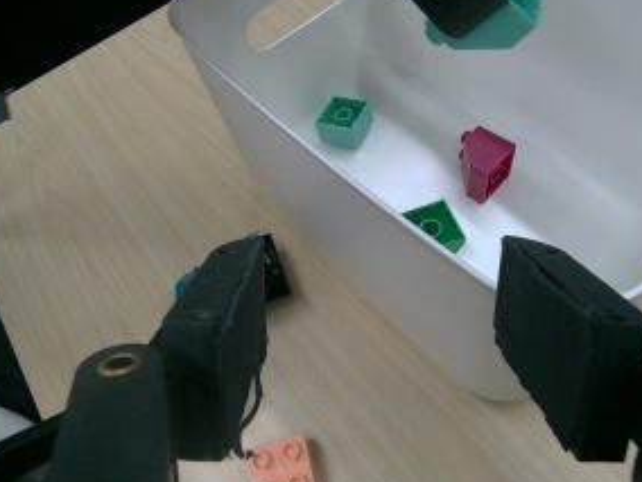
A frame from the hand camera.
To remove the maroon brick at (487, 166) from the shot by discarding one half, left or right, which half goes?
right

From the camera's view, which of the two is not the rightmost: the small teal brick at (346, 121) or the maroon brick at (487, 166)?
the small teal brick

